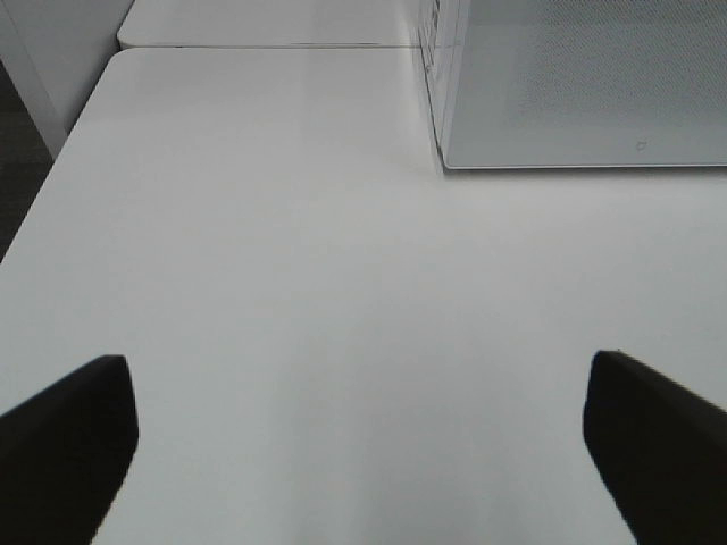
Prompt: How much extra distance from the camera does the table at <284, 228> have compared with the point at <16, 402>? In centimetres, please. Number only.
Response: 11

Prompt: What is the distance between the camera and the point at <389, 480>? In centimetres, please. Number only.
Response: 33

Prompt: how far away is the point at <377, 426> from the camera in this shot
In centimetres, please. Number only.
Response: 36

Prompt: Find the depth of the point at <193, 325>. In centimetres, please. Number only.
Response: 41

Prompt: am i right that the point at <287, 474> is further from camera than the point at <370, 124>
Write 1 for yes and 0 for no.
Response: 0

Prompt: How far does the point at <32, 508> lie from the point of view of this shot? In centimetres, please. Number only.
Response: 9

